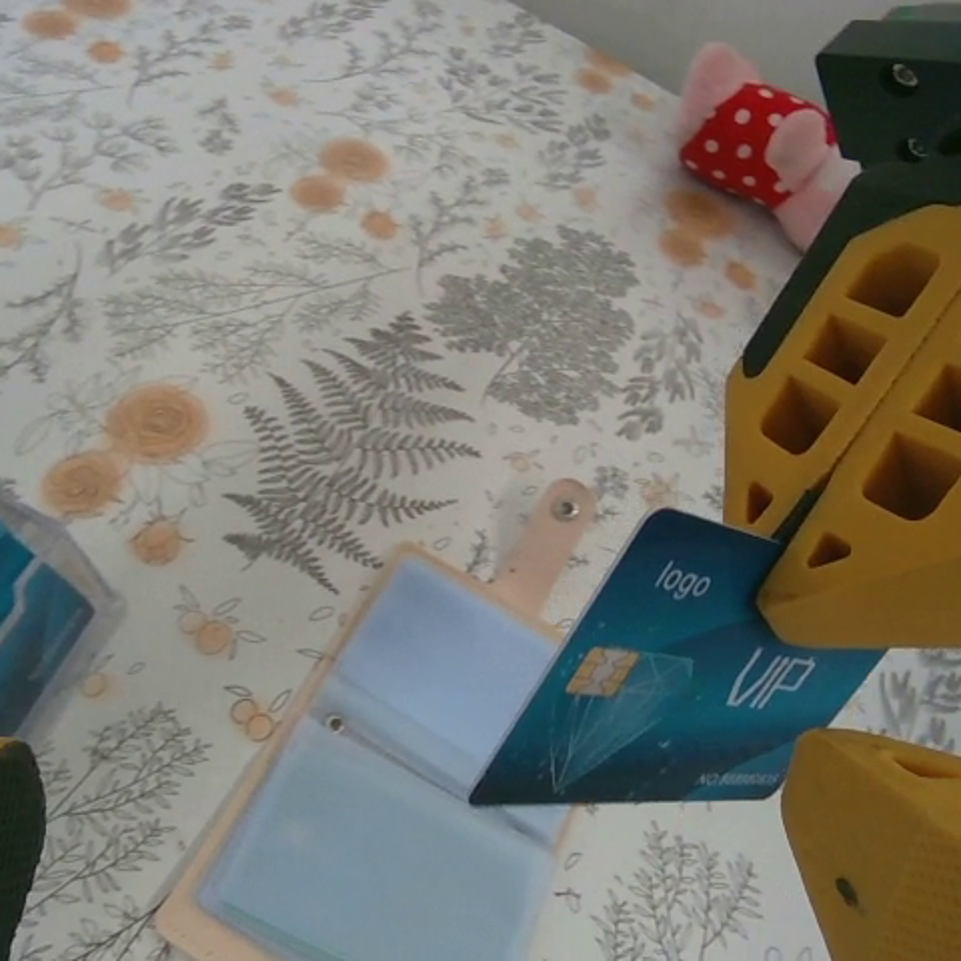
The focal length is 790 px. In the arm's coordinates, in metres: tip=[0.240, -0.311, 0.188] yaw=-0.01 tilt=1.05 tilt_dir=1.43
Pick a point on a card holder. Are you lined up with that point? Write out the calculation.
Card holder: pixel (363, 801)
Spot straight below the gripper: (293, 915)
Offset right in the image ≈ 0.021 m
Offset up in the image ≈ 0.033 m
Image right, in the arm's axes = (cos(yaw), sin(yaw)) = (cos(-0.01), sin(-0.01)) = (1.000, -0.010)
Image up, in the arm's axes = (-sin(yaw), cos(yaw)) = (0.010, 1.000)
Move = offset right * image right + offset up * image up = 0.021 * (1.000, -0.010) + 0.033 * (0.010, 1.000) = (0.021, 0.033) m
Target = tip + move = (0.240, -0.311) + (0.021, 0.033) = (0.261, -0.278) m
Length of the move = sqrt(0.021^2 + 0.033^2) = 0.039 m
Lined up (within 0.02 m)? 0.039 >= 0.02, so no
